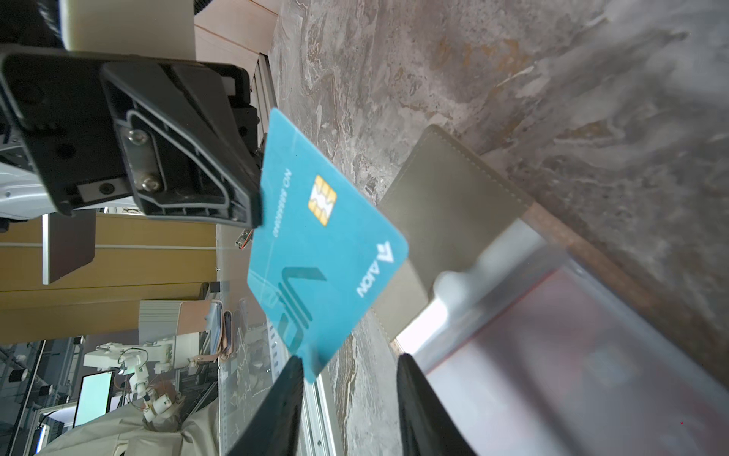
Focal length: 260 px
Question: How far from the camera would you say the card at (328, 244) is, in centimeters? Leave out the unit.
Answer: 7.3

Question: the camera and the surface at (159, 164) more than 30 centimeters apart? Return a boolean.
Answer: false

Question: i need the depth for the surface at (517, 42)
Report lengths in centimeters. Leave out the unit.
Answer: 11.3

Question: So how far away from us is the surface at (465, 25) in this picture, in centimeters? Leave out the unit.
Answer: 13.5

